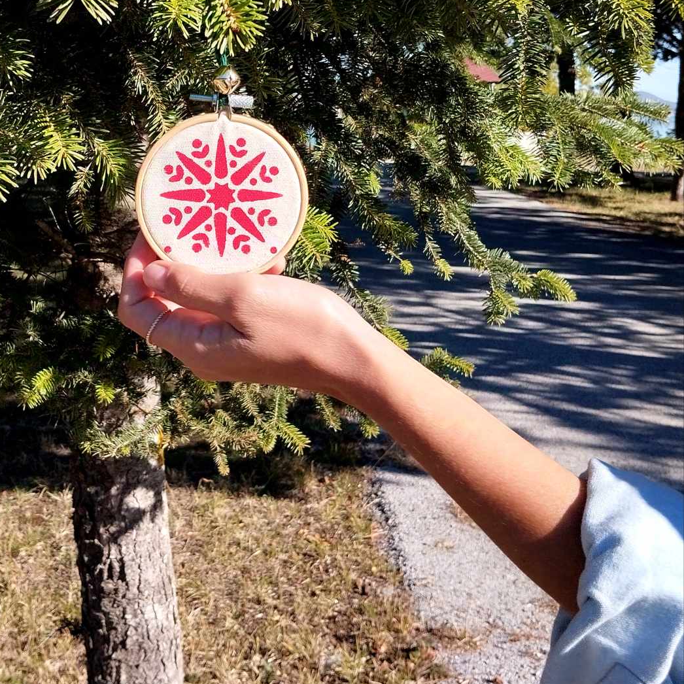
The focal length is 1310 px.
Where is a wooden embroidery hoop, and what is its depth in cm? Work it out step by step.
Position in the image: (238, 121)
Opposite edges: (140, 167), (308, 190)
Size in the image = √((308 - 140)² + (190 - 167)²) = 170 px
True size ≈ 9.5 cm
Distance = focal length × true size / size in the image = 1310 × 9.5 / 170 = 73.2 cm
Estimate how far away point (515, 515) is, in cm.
56.7
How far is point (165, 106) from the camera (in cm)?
79.0
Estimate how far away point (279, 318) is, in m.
0.623
